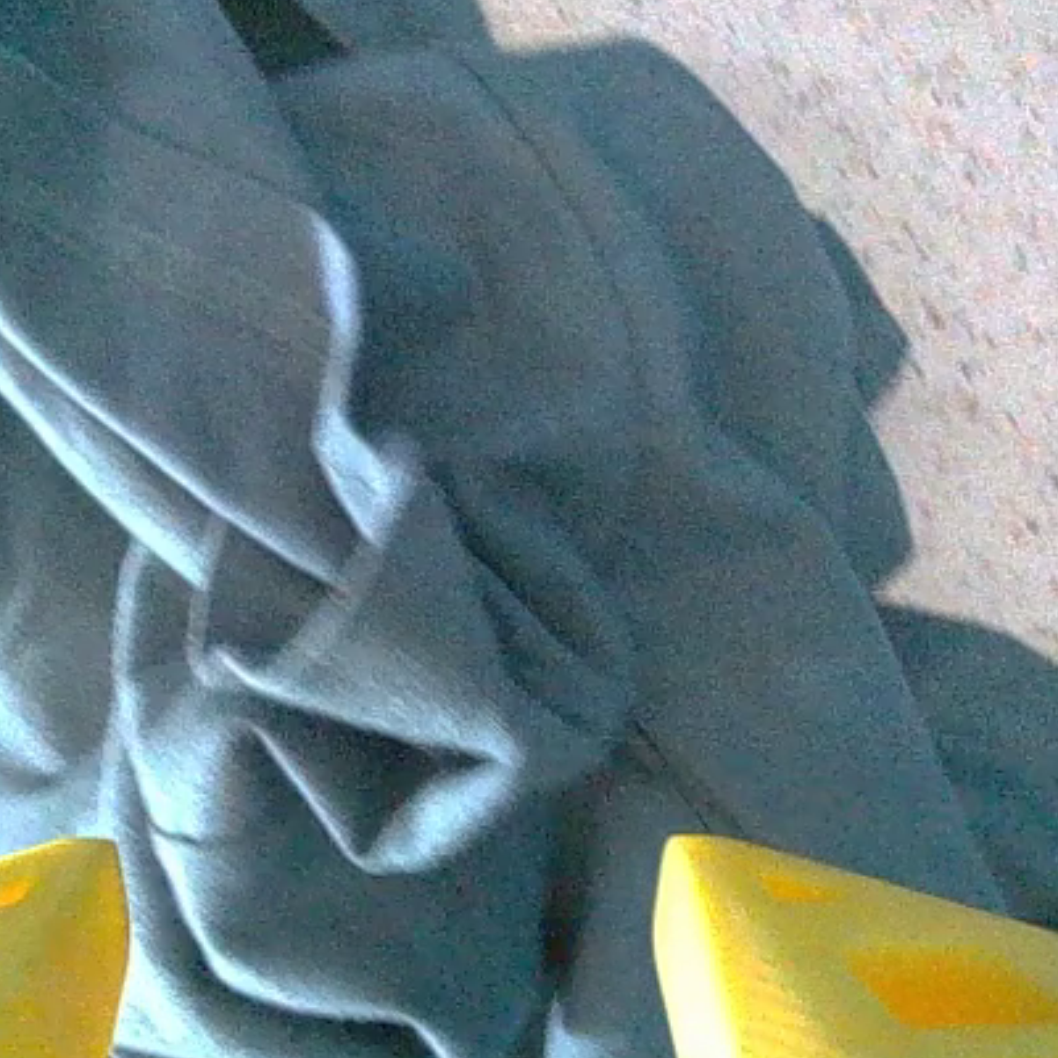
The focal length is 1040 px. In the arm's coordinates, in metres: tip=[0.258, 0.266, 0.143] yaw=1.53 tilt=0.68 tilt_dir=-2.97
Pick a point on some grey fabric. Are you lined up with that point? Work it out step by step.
Grey fabric: at (452, 383)
Going straight down, the gripper lands at: (451, 830)
Gap right in the image ~ 0.001 m
Gap up in the image ~ 0.067 m
Image right, in the arm's axes = (cos(yaw), sin(yaw)) = (cos(1.53), sin(1.53)) = (0.041, 0.999)
Image up, in the arm's axes = (-sin(yaw), cos(yaw)) = (-0.999, 0.041)
Move = gap right * image right + gap up * image up = 0.001 * (0.041, 0.999) + 0.067 * (-0.999, 0.041) = (-0.067, 0.004) m
Goal = tip + move = (0.258, 0.266) + (-0.067, 0.004) = (0.191, 0.270) m
Length of the move = sqrt((-0.067)**2 + 0.004**2) = 0.067 m
Lined up (within 0.02 m)? 0.067 >= 0.02, so no
